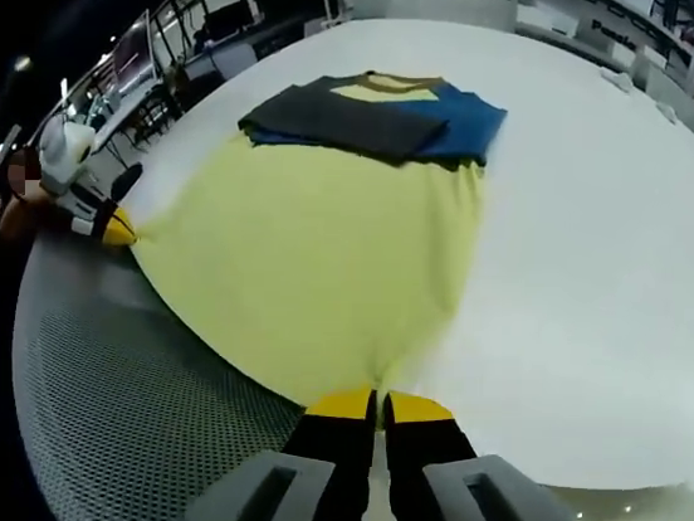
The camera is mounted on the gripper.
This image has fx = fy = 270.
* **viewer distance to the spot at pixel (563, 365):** 123 millimeters
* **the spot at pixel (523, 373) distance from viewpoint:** 130 millimeters
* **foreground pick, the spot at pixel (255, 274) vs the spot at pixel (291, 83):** the spot at pixel (255, 274)
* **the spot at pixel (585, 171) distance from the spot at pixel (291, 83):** 506 millimeters
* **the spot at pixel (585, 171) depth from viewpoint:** 196 millimeters
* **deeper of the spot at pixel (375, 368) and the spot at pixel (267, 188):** the spot at pixel (267, 188)
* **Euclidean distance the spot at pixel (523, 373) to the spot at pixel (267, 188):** 275 millimeters
